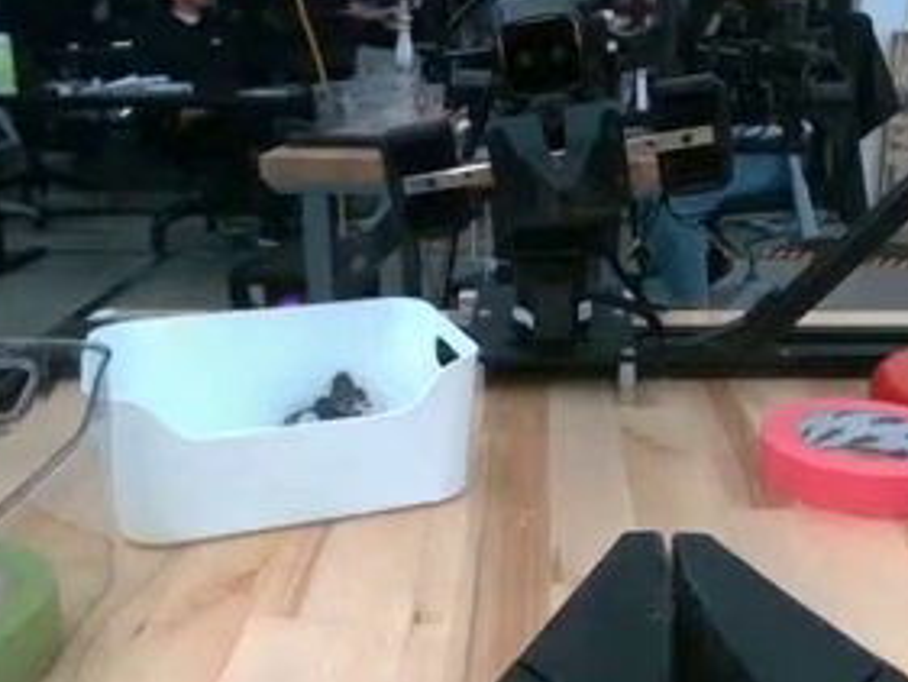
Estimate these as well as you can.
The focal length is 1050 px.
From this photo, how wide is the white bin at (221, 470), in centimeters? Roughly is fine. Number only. 18
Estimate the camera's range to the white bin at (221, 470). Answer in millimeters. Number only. 508
